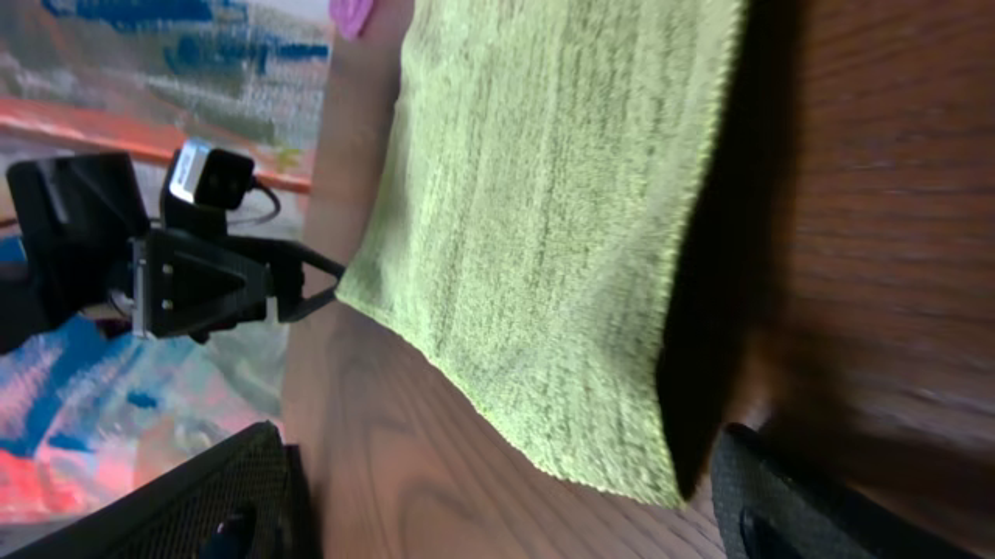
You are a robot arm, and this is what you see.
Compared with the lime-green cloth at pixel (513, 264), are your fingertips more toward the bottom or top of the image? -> The fingertips are closer to the bottom edge than the lime-green cloth at pixel (513, 264).
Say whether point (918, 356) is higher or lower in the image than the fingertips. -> In the image, point (918, 356) appears higher than the fingertips.
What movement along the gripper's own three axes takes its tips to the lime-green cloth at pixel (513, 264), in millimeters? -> 7 millimeters to the right, 1 millimeter up and 93 millimeters forward, relative to the hand.
